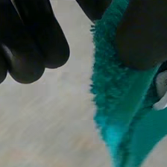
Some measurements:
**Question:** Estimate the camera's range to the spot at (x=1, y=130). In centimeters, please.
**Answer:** Approximately 50.4 cm

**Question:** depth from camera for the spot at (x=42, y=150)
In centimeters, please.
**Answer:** Approximately 51.2 cm

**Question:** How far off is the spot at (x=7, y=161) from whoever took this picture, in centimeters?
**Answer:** Approximately 50.5 cm

